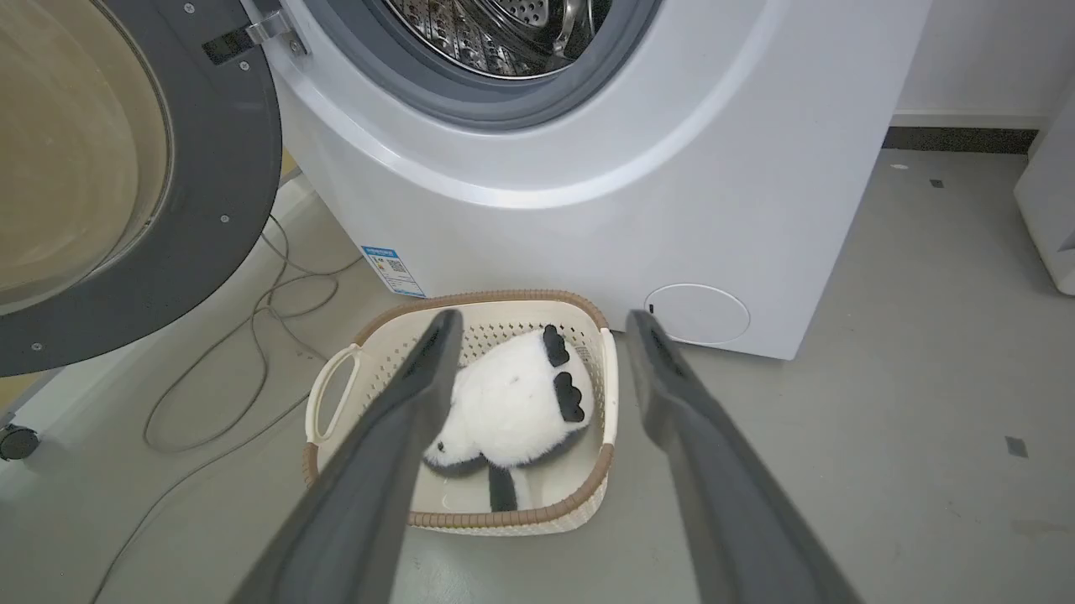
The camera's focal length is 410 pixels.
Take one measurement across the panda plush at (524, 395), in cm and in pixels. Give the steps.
True size ≈ 18.7 cm
Opposite edges: (471, 473), (564, 340)
Size in the image = √((564 - 471)² + (473 - 340)²) = 162 px
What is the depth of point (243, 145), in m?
0.407
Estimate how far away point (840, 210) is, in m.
0.322
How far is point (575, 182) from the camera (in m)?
0.414
